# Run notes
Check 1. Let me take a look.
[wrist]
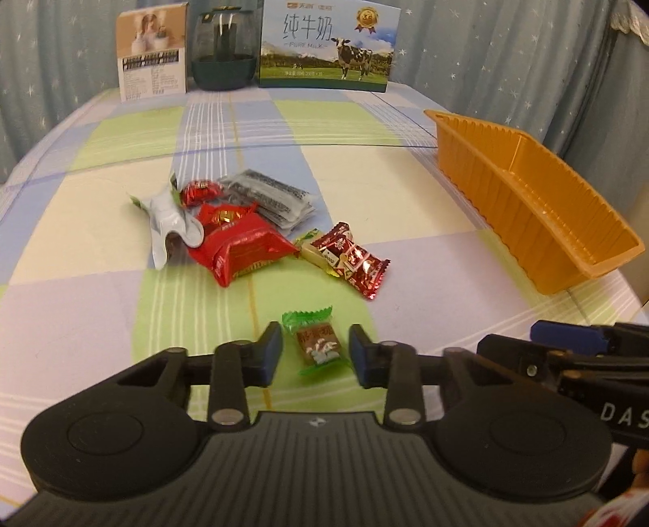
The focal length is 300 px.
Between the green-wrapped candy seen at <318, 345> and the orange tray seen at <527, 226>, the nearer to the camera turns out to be the green-wrapped candy.
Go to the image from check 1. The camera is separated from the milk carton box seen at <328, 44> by 19.1 inches.
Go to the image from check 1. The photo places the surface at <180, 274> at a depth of 7.8 inches.
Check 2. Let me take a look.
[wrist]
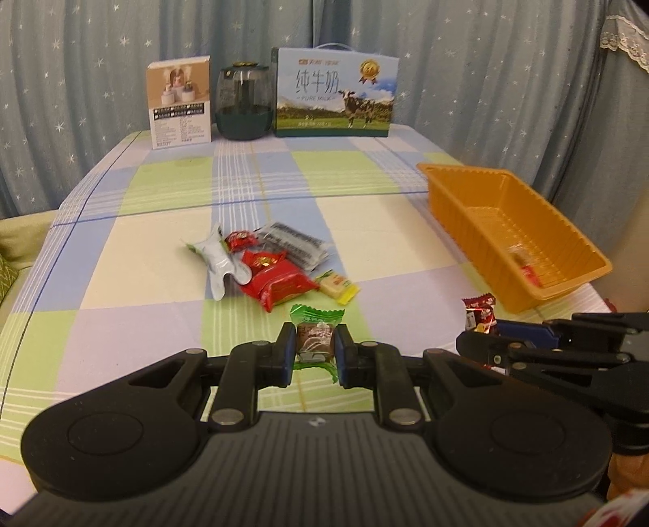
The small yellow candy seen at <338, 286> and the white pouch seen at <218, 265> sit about 4.8 inches from each other.
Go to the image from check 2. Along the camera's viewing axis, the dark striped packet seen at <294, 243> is 12.8 inches out.
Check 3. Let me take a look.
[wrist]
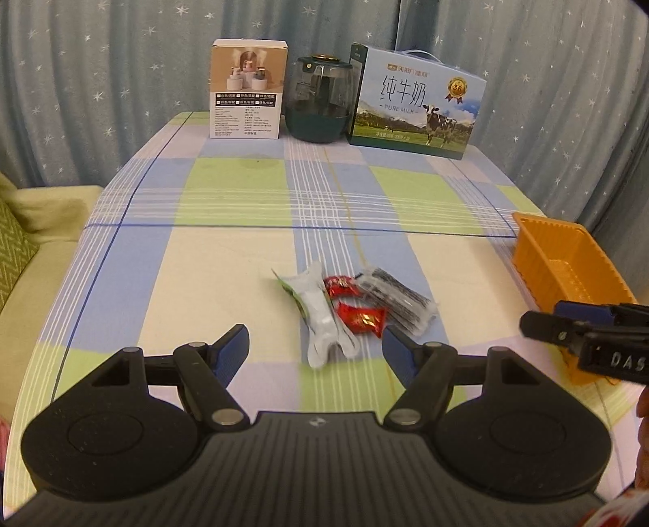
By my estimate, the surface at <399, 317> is 10.9 inches from the camera.
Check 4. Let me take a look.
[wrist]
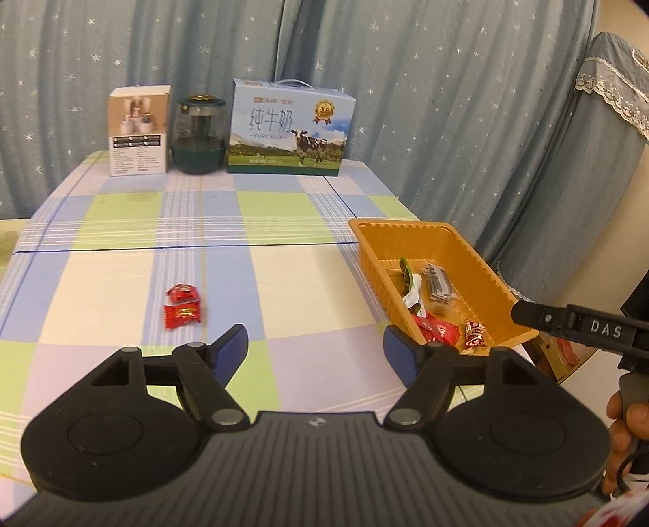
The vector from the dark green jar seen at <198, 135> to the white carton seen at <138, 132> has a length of 5.4 inches.
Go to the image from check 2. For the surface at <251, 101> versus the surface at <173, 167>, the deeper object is the surface at <251, 101>.
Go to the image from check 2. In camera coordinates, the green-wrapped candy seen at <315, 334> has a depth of 5.5 inches.
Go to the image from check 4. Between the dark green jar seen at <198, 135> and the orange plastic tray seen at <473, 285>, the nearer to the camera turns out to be the orange plastic tray.
